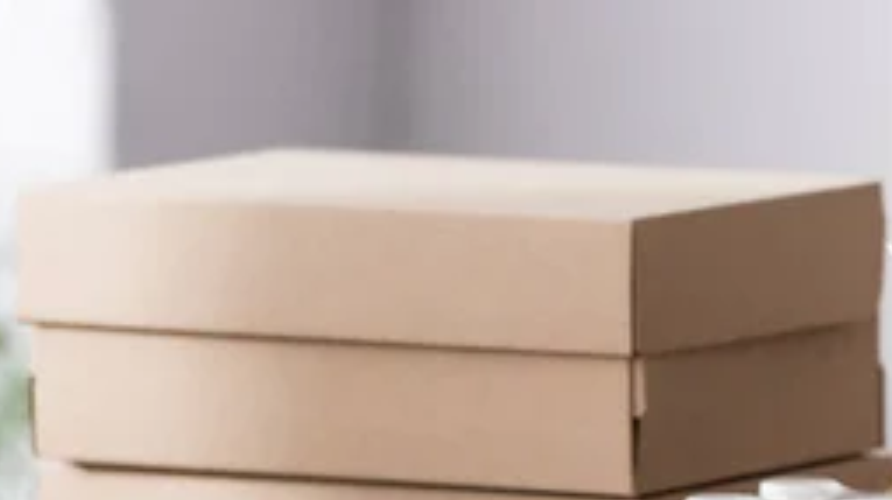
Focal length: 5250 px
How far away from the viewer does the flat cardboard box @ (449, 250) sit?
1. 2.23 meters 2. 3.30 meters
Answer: 1. 2.23 meters
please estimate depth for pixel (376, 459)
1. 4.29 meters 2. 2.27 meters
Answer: 2. 2.27 meters
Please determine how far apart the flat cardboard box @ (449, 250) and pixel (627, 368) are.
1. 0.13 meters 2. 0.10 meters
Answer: 2. 0.10 meters
